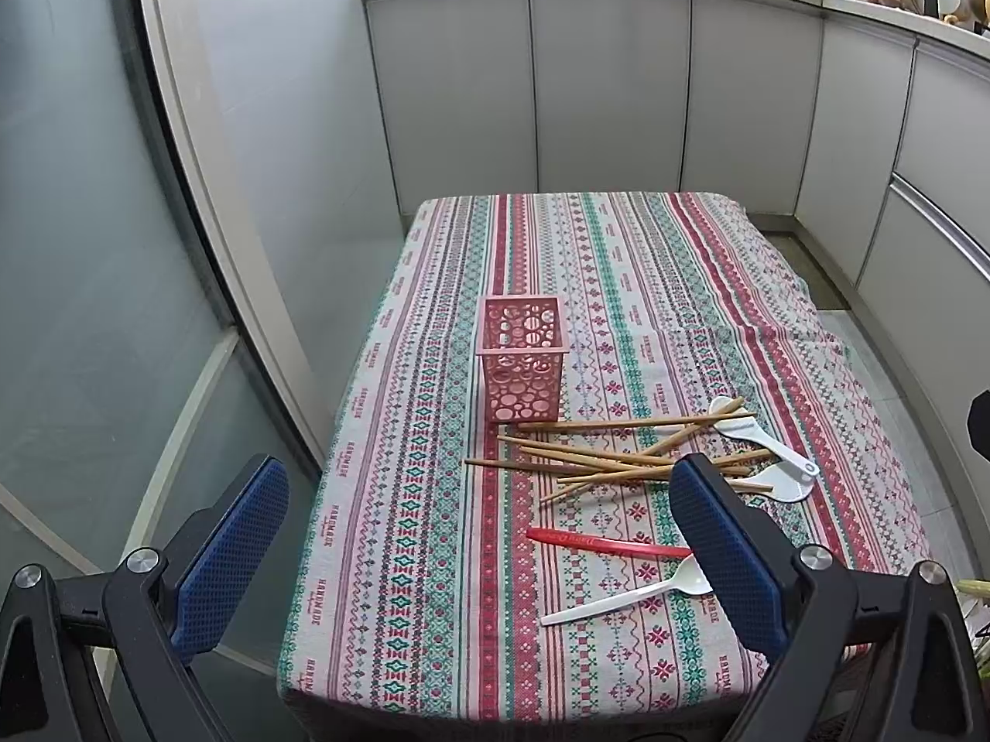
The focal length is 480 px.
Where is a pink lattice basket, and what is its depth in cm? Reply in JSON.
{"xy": [524, 384], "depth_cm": 41.9}
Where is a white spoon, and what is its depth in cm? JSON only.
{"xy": [687, 579], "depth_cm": 31.3}
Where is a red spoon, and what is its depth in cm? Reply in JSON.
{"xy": [627, 548], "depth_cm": 34.3}
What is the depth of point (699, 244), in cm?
68.2
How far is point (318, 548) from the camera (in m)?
0.358
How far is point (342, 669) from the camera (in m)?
0.278
